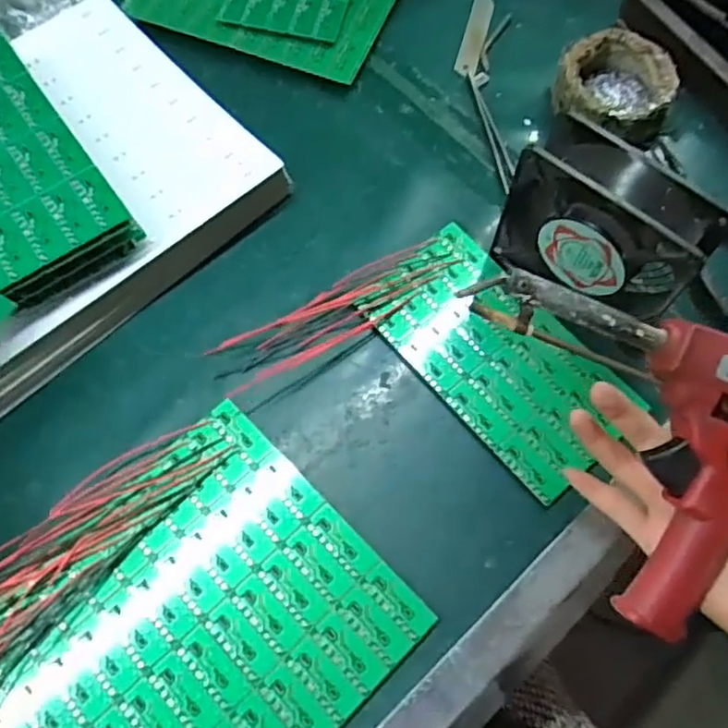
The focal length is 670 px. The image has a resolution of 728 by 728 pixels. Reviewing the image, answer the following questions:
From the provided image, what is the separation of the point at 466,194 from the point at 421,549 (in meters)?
0.269

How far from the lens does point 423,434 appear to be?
0.440 meters

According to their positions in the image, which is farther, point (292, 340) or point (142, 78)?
point (142, 78)

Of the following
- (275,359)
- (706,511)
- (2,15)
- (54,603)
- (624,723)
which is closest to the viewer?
(706,511)

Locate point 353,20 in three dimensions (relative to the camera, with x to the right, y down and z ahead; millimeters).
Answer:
(-9, -285, 555)

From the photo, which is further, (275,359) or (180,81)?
(180,81)

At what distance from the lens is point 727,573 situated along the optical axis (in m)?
0.344

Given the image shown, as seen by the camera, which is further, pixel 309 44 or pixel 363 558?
pixel 309 44

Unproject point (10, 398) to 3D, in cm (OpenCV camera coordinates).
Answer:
(-22.9, 2.2, 43.4)

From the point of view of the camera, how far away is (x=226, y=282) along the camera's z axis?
482mm

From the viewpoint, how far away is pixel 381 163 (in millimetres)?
524

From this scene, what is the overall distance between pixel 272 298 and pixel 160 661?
0.244 metres

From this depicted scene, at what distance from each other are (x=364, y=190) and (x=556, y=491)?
26.3 centimetres

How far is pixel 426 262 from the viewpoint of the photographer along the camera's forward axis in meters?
0.483

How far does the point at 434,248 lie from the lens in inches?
19.20

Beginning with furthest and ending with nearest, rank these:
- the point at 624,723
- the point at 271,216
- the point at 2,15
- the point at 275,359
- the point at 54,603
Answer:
the point at 624,723, the point at 2,15, the point at 271,216, the point at 275,359, the point at 54,603

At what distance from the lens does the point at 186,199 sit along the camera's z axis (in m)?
0.465

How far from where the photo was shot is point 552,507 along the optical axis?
42.2 cm

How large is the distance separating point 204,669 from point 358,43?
1.560 feet

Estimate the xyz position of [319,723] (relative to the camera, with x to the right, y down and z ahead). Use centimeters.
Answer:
(-2.5, 19.9, 36.9)

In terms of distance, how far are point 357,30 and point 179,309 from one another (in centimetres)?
27.9

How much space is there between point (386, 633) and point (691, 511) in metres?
0.180

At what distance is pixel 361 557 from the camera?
1.324ft
